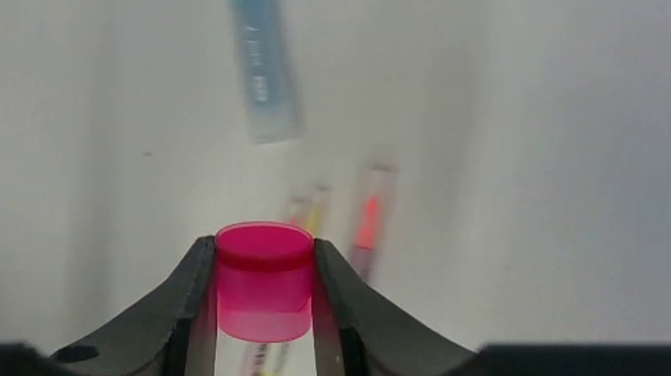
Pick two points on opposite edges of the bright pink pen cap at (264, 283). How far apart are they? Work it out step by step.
Physical size: about 3.2 cm
Edge pixels: (264, 223), (264, 343)
Size in pixels = 343 - 223 = 120 px
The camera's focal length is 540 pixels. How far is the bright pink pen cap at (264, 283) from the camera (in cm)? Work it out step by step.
Distance from the camera = focal length * physical size / size in pixels = 540 * 3.2 / 120 = 14.4 cm
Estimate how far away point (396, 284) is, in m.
0.274
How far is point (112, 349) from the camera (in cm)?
7.6
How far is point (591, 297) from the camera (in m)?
0.249
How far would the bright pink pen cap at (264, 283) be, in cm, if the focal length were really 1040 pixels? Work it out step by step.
Distance from the camera = focal length * physical size / size in pixels = 1040 * 3.2 / 120 = 27.7 cm
